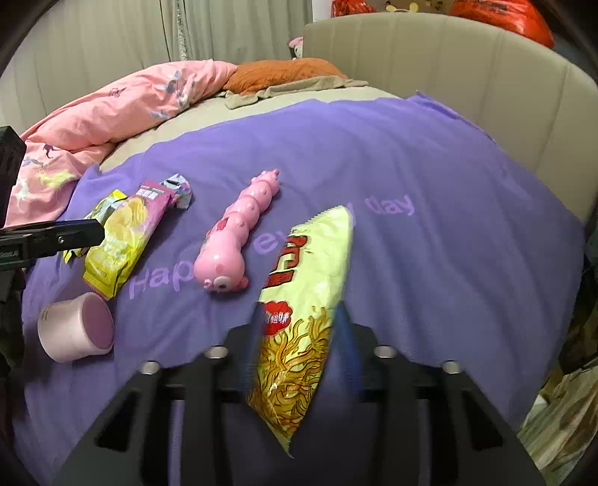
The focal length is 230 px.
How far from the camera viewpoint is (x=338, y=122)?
35.3 centimetres

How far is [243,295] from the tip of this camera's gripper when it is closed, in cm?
4.9

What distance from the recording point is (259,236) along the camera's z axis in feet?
0.616

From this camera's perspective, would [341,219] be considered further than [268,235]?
No

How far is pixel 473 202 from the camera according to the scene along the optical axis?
0.648ft

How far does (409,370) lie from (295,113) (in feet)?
1.534

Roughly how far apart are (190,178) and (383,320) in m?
0.266

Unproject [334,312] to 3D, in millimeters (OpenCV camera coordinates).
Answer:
(18, 32, 119)

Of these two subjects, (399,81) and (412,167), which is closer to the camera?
(412,167)

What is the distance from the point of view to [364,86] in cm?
62.2

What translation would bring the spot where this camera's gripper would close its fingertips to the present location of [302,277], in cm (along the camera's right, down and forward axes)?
(0.0, -2.2, 0.2)

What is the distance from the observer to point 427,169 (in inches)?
9.52

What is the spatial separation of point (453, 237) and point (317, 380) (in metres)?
0.162

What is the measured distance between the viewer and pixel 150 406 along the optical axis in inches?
1.76

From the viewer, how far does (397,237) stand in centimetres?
17.4

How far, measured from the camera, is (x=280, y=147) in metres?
0.301

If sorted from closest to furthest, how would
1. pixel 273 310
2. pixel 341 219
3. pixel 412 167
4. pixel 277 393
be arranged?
pixel 277 393
pixel 273 310
pixel 341 219
pixel 412 167

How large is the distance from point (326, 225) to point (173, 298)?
0.125m

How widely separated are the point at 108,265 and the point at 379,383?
220 millimetres

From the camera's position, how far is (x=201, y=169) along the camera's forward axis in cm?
27.3

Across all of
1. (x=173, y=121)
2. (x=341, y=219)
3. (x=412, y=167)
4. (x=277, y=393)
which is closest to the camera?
(x=277, y=393)

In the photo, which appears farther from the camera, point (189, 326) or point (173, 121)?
point (173, 121)

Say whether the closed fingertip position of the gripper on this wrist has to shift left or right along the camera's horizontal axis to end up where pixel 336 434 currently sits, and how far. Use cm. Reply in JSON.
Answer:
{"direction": "right", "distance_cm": 1.8}

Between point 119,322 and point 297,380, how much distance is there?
15.1 centimetres

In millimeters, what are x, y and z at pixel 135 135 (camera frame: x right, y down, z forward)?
(-479, -338, 483)

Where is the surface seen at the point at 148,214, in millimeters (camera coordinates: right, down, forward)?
(-143, -34, 182)

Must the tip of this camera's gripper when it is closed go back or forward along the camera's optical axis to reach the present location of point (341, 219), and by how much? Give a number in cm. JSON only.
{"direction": "forward", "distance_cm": 3.2}
